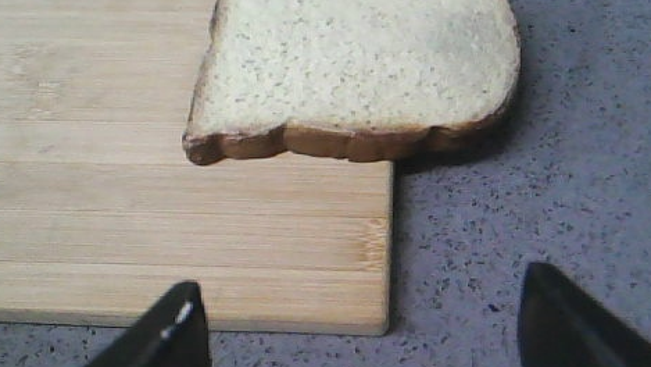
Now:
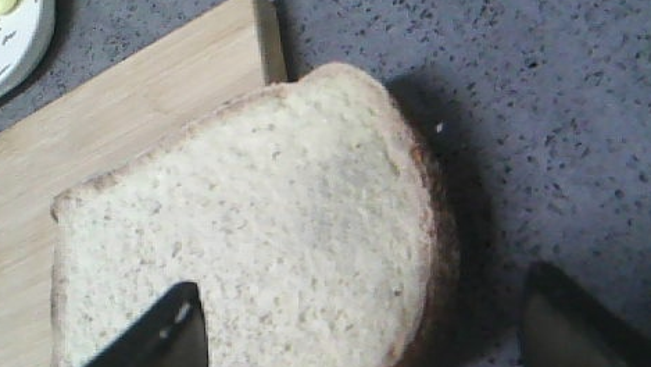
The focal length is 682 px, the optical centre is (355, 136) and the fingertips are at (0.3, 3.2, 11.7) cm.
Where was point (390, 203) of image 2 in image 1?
[492, 48]
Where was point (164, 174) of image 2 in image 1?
out of view
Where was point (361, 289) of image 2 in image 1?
[463, 82]
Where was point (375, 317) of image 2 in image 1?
[468, 98]
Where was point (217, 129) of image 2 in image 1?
out of view
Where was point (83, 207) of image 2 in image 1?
out of view
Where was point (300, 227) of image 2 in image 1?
[428, 39]
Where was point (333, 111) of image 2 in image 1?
out of view
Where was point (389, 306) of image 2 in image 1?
[479, 95]
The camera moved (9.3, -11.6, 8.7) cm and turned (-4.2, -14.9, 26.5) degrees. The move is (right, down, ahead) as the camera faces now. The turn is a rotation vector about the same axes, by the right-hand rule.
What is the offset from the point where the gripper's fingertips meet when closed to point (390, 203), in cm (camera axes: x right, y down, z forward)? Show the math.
Same point in image 1: (492, 48)
Lens distortion: small
With the camera's turn undone = (492, 48) rotated by (4.2, 14.9, -26.5) degrees = (615, -112)
Disparity in y = -112 − 203 = -315 px
Pixels from centre = -112 − 136 = -248 px
Depth = (focal length × move down − pixels from centre × move ahead) ÷ disparity = (682 × (-11.6) − (-248) × 8.7) ÷ (-315) = (-7911.2 − (-2157.6)) ÷ (-315) = -5753.6 ÷ (-315) = 18.3 cm
Right of the camera = (x − centre x) × depth ÷ focal length = (390 − 355) × 18.3 ÷ 682 = 0.9 cm
Down from the camera = (y − centre y) × depth ÷ focal length = (203 − 136) × 18.3 ÷ 682 = 1.8 cm
From the fingertips = (right, down, depth) − fingertips = (0.9, 1.8, 18.3) − (0.3, 3.2, 11.7) = (0.6, -1.4, 6.6) cm
Is that point where the fingertips would close? no
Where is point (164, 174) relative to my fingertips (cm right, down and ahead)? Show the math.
Same point in image 1: out of view, so can't triangulate
Estimated depth ≈ 22.9 cm
Right of the camera = (x − centre x) × depth ÷ focal length = (164 − 355) × 22.9 ÷ 682 = -6.4 cm
Down from the camera = (y − centre y) × depth ÷ focal length = (174 − 136) × 22.9 ÷ 682 = 1.3 cm
From the fingertips = (right, down, depth) − fingertips = (-6.4, 1.3, 22.9) − (0.3, 3.2, 11.7) = (-6.7, -1.9, 11.2) cm
Is that point where the fingertips would close? no
